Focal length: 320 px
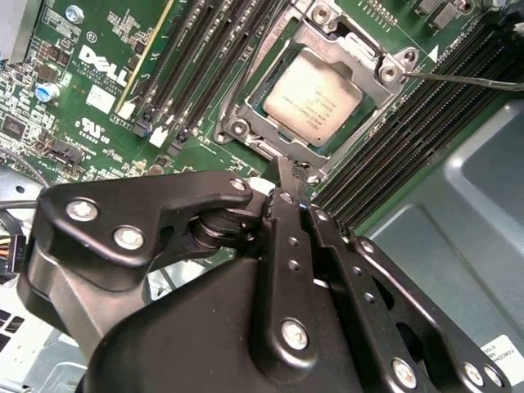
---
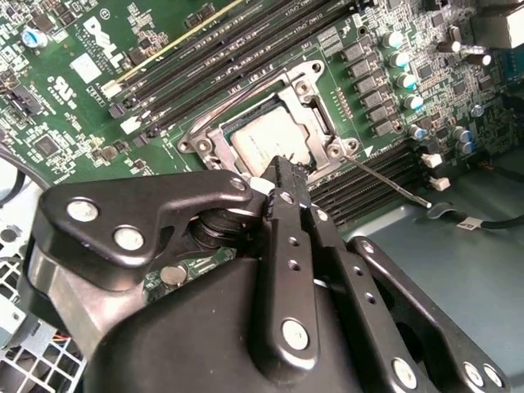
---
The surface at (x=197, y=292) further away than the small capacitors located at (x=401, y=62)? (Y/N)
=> N
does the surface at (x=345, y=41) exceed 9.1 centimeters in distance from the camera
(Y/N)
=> Y
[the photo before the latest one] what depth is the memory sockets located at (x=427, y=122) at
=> I'd estimate 18.5 centimeters.
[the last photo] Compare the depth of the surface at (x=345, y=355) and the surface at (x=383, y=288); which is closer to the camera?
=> The surface at (x=345, y=355) is nearer.
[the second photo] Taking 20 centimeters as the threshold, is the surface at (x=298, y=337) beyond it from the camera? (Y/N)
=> N
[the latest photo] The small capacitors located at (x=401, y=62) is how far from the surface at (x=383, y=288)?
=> Estimated: 14.0 centimeters.
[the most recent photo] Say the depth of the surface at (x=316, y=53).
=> Estimated at 18.8 centimeters.
